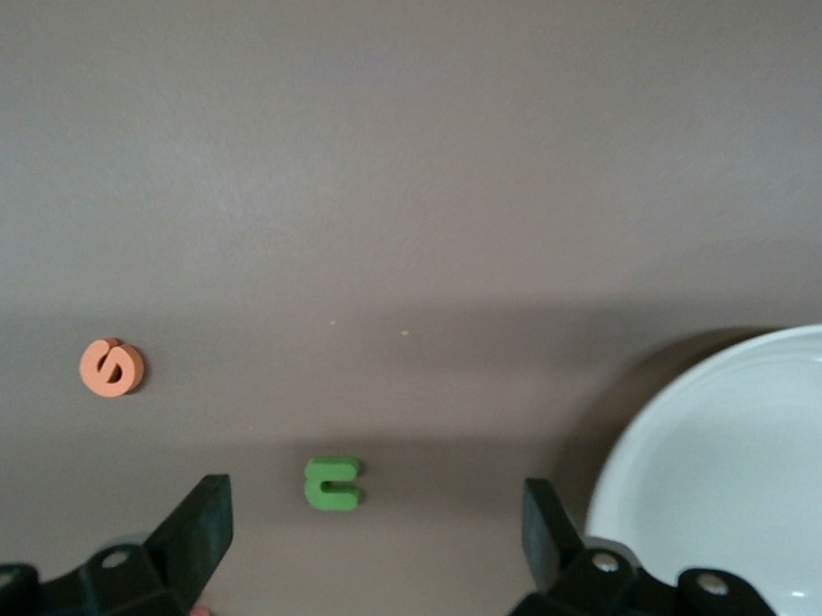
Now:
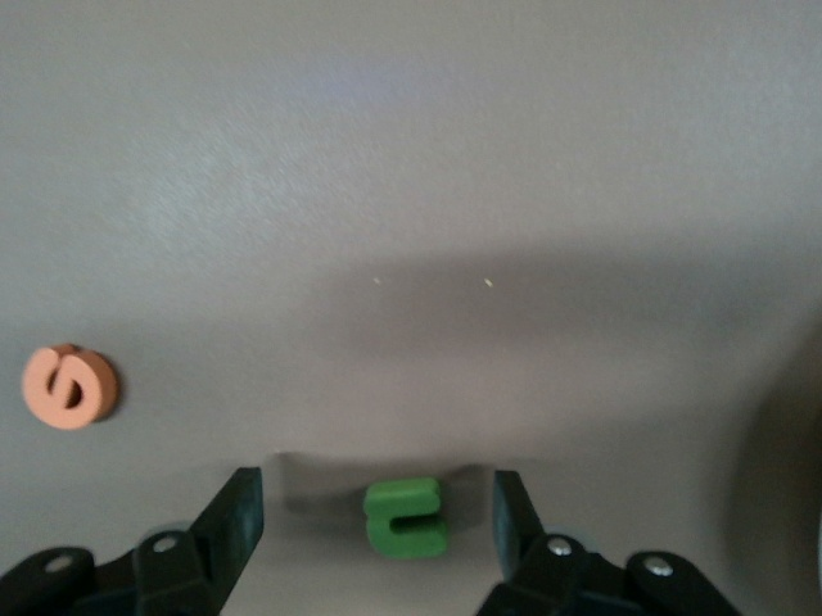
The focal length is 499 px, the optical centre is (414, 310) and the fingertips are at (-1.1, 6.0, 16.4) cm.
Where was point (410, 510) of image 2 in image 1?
[335, 477]
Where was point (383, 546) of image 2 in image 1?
[314, 499]
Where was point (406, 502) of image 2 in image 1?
[334, 471]
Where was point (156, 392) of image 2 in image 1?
[171, 378]
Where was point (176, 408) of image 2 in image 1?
[184, 391]
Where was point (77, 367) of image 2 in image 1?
[121, 355]
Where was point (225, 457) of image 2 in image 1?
[213, 429]
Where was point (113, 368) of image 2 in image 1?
[143, 359]
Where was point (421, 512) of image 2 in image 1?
[343, 479]
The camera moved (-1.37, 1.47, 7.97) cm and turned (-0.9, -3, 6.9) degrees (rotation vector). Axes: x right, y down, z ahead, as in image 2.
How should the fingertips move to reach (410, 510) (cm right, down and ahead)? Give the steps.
Same point in image 1: (335, 477)
Lens distortion: small
With the camera's turn undone = (335, 477) rotated by (0.9, 3, -6.9) degrees = (382, 474)
Disparity in y = 474 - 510 = -36 px
Pixels from centre = 474 - 310 = 164 px
Depth = (focal length × move down - pixels from centre × move ahead) / disparity = (499 × 1.47 - 164 × 7.97) / (-36) = (733.53 - 1307.08) / (-36) = -573.55 / (-36) = 15.9 cm
Right of the camera = (x - centre x) × depth / focal length = (410 - 414) × 15.9 / 499 = -0.1 cm
Down from the camera = (y - centre y) × depth / focal length = (510 - 310) × 15.9 / 499 = 6.4 cm
Offset = (right, down, depth) - fingertips = (-0.1, 6.4, 15.9) - (-1.1, 6.0, 16.4) = (1.0, 0.4, -0.5) cm
If I closed now, would that point be between the fingertips? yes
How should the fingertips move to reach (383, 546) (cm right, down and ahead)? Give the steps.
Same point in image 1: (314, 499)
Lens distortion: small
With the camera's turn undone = (314, 499) rotated by (0.9, 3, -6.9) degrees = (364, 498)
Disparity in y = 498 - 546 = -48 px
Pixels from centre = 498 - 310 = 188 px
Depth = (focal length × move down - pixels from centre × move ahead) / disparity = (499 × 1.47 - 188 × 7.97) / (-48) = (733.53 - 1498.36) / (-48) = -764.83 / (-48) = 15.9 cm
Right of the camera = (x - centre x) × depth / focal length = (383 - 414) × 15.9 / 499 = -1.0 cm
Down from the camera = (y - centre y) × depth / focal length = (546 - 310) × 15.9 / 499 = 7.5 cm
Offset = (right, down, depth) - fingertips = (-1.0, 7.5, 15.9) - (-1.1, 6.0, 16.4) = (0.1, 1.5, -0.5) cm
If I closed now, would that point be between the fingertips? maybe
